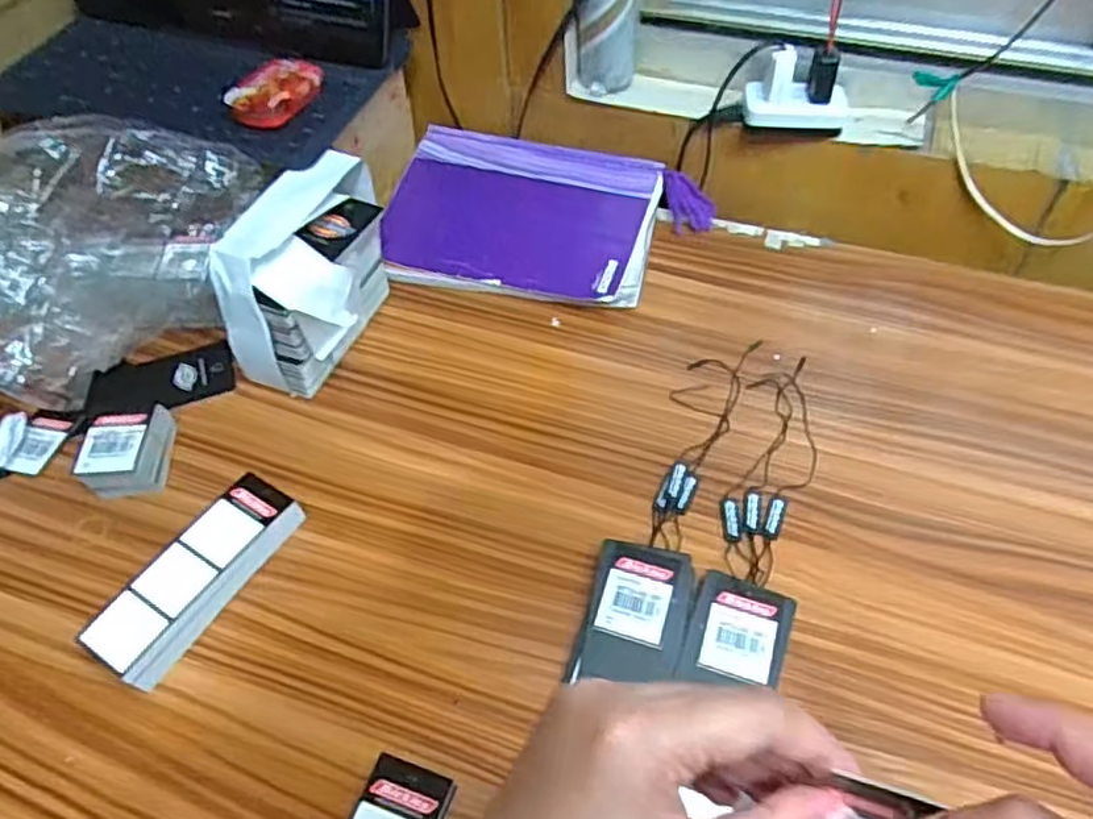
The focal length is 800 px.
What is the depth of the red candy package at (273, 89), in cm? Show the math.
Edge pixels: (239, 123), (318, 65)
True size ≈ 6.6 cm
Apparent size = √((318 - 239)² + (123 - 65)²) = 98 px
Depth = focal length × true size / apparent size = 800 × 6.6 / 98 = 53.9 cm
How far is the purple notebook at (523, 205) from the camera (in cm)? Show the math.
Edge pixels: (389, 202), (651, 244)
True size ≈ 20.4 cm
Apparent size = √((651 - 389)² + (244 - 202)²) = 265 px
Depth = focal length × true size / apparent size = 800 × 20.4 / 265 = 61.6 cm
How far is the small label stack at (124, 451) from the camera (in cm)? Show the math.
Edge pixels: (77, 451), (172, 451)
True size ≈ 5.8 cm
Apparent size = 172 - 77 = 95 px
Depth = focal length × true size / apparent size = 800 × 5.8 / 95 = 48.8 cm
